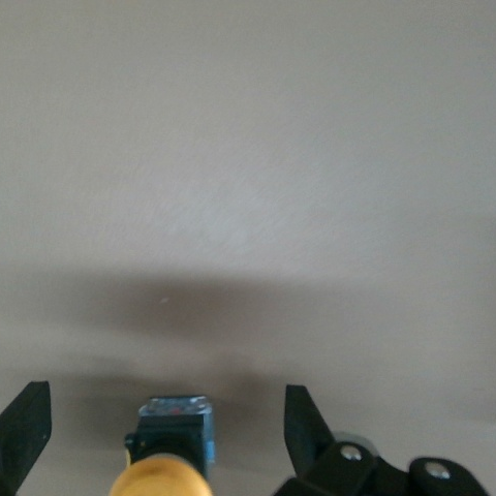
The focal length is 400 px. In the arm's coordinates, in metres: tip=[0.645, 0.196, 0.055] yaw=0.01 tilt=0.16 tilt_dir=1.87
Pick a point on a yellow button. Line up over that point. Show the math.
Yellow button: pixel (162, 479)
Going straight down, the gripper lands at: (182, 361)
Gap right in the picture ~ -0.002 m
Gap up in the picture ~ -0.026 m
Picture right, in the arm's axes = (cos(yaw), sin(yaw)) = (cos(0.01), sin(0.01)) = (1.000, 0.010)
Picture up, in the arm's axes = (-sin(yaw), cos(yaw)) = (-0.010, 1.000)
Move = gap right * picture right + gap up * picture up = -0.002 * (1.000, 0.010) + (-0.026) * (-0.010, 1.000) = (-0.002, -0.026) m
New position = tip + move = (0.645, 0.196) + (-0.002, -0.026) = (0.643, 0.170) m
Distance to move = sqrt((-0.002)**2 + (-0.026)**2) = 0.026 m
Lined up to begin with (within 0.02 m)? 0.026 >= 0.02, so no
